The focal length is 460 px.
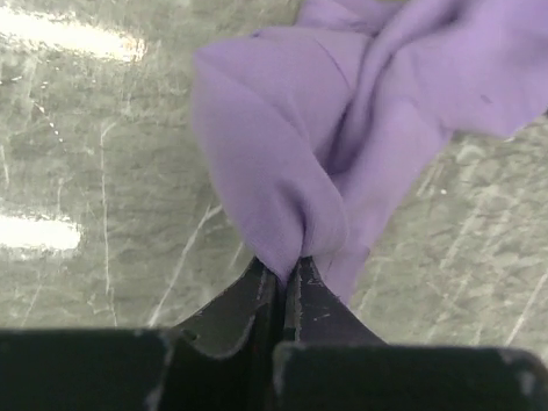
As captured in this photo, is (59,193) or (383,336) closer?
(59,193)

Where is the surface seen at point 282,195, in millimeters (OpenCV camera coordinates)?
(3, -3, 135)

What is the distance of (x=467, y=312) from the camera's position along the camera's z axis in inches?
14.15

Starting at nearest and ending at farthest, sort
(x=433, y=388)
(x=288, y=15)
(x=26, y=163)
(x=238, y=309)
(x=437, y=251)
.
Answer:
(x=433, y=388) < (x=238, y=309) < (x=26, y=163) < (x=288, y=15) < (x=437, y=251)

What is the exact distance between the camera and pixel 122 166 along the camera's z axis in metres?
0.261

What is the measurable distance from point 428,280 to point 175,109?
0.221m

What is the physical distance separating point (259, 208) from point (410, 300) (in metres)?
0.242

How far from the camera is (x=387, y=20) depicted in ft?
0.886

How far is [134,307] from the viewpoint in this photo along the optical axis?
28.0 cm

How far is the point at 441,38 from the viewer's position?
9.58 inches

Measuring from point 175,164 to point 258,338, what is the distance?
207 millimetres

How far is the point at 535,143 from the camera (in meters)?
0.343

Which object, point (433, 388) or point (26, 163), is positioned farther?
point (26, 163)

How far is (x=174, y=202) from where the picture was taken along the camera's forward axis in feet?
0.899

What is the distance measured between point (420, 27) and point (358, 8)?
0.042 m

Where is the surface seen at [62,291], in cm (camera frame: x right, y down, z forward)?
(-12.0, 4.9, 26.7)

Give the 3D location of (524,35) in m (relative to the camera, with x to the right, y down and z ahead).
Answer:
(0.145, -0.098, 0.250)

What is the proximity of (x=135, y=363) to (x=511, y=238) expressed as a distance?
382 mm

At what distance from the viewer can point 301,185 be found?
135 millimetres

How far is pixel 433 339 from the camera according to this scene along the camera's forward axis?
355 millimetres

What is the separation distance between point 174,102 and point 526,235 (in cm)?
29.5

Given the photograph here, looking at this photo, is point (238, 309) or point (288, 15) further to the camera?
point (288, 15)

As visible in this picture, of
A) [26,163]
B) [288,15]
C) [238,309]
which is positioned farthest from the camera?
[288,15]
